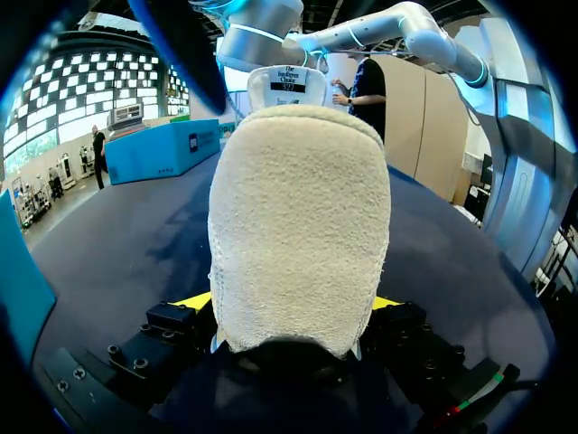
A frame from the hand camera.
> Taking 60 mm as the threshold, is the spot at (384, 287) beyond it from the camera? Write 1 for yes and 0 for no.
1
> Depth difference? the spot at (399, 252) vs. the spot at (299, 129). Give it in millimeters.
approx. 131 mm
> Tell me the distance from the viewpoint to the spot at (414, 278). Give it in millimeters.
approx. 149 mm
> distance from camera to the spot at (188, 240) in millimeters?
approx. 196 mm
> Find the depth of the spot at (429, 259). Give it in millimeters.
approx. 171 mm
